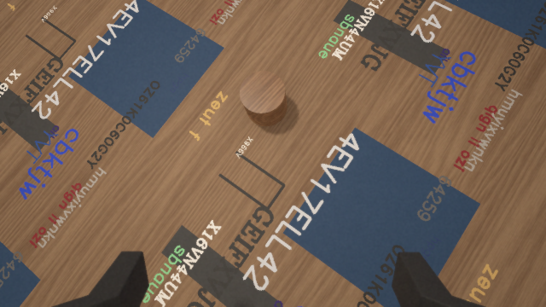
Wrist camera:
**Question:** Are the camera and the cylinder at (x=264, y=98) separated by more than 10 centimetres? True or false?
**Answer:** true

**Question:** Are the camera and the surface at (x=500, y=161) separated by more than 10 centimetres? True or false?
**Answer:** true

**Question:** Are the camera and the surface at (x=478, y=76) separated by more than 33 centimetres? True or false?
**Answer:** false

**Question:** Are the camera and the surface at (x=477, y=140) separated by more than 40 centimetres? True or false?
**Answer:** false

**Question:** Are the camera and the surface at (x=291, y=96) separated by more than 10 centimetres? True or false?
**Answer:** true

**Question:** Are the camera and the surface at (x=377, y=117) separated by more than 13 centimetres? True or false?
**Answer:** true

